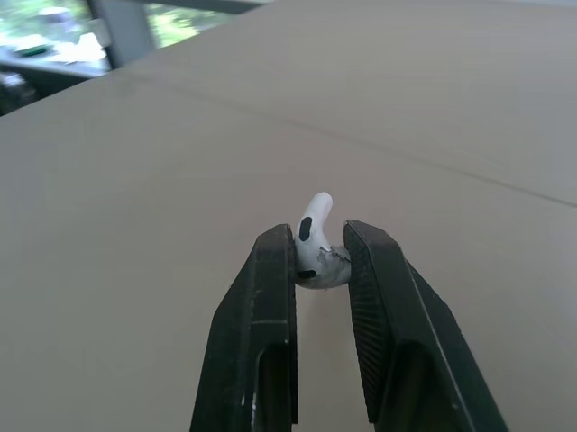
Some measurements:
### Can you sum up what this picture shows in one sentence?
A pair of dark gripper fingers holds a small white object with dark marks in front of a plain beige surface.

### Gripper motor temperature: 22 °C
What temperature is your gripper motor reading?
My gripper motor is reading 22 °C.

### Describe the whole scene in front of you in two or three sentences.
My two dark gripper fingers are holding a small white object with dark marks and a curved tip sticking up. Behind it is a broad, plain, light-colored surface with a faint line running across it. In the upper left corner, blurry windows let in daylight, with greenery outside.

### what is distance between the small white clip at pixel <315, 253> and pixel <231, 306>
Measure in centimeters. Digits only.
2.5

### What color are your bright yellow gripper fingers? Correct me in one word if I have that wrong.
Black

